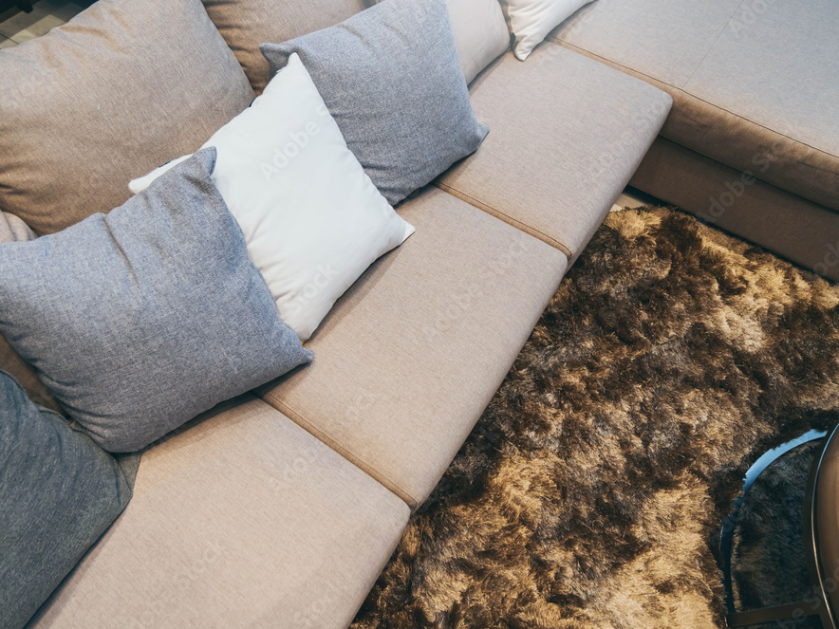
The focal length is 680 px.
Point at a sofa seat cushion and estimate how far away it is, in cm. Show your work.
Position in the image: (421, 342)
Opposite edges: (342, 453), (507, 225)
Size in the image = sqrt((507 - 342)^2 + (453 - 225)^2) = 281 px
Physical size: about 52.7 cm
Distance = focal length * physical size / size in the image = 680 * 52.7 / 281 = 127.5 cm
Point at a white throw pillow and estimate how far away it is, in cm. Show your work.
Position in the image: (298, 199)
Opposite edges: (258, 97), (338, 296)
Size in the image = sqrt((338 - 258)^2 + (296 - 97)^2) = 214 px
Physical size: about 38.0 cm
Distance = focal length * physical size / size in the image = 680 * 38.0 / 214 = 120.7 cm
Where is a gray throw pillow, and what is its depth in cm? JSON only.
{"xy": [138, 310], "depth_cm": 100.8}
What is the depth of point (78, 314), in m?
0.987
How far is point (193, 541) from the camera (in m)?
1.051
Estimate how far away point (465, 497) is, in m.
1.423
